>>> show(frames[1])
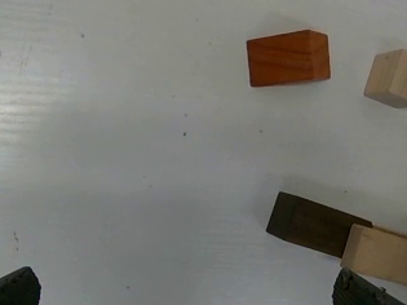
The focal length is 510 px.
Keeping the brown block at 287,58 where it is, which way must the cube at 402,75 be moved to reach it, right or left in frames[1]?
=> left
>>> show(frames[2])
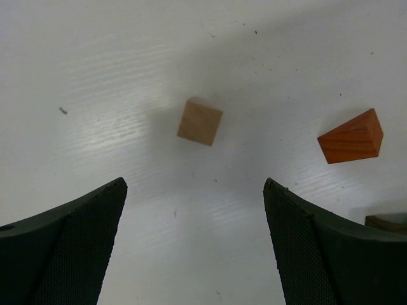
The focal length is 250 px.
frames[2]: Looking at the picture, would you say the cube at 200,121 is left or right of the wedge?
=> left
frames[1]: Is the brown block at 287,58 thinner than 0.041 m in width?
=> Yes
